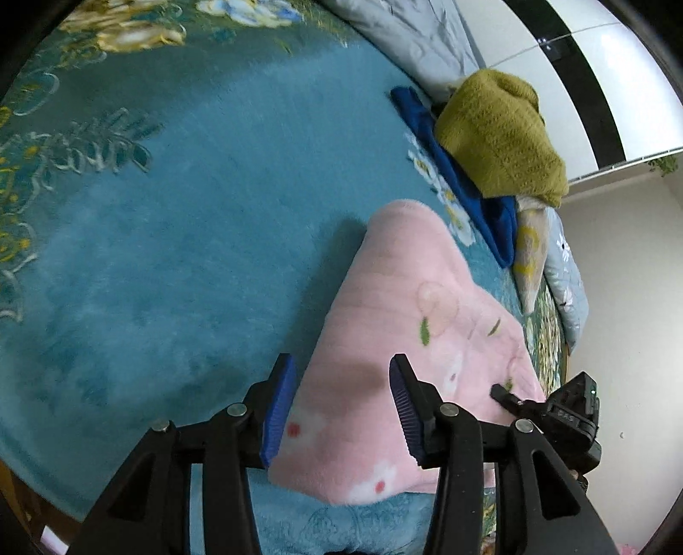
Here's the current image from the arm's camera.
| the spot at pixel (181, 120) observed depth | 14.5 centimeters |
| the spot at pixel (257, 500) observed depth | 12.7 centimeters |
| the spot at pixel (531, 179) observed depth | 32.8 centimeters |
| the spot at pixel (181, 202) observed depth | 14.3 centimeters |
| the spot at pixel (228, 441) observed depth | 6.2 centimeters |
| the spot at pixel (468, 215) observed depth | 38.1 centimeters |
